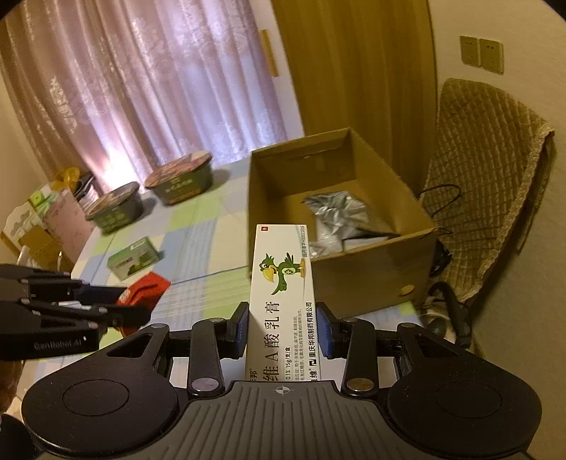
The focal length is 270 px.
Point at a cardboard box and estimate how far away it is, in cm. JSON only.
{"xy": [282, 352], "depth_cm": 12.0}
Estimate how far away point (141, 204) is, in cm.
72.5
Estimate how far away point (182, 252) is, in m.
0.546
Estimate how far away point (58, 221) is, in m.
1.035
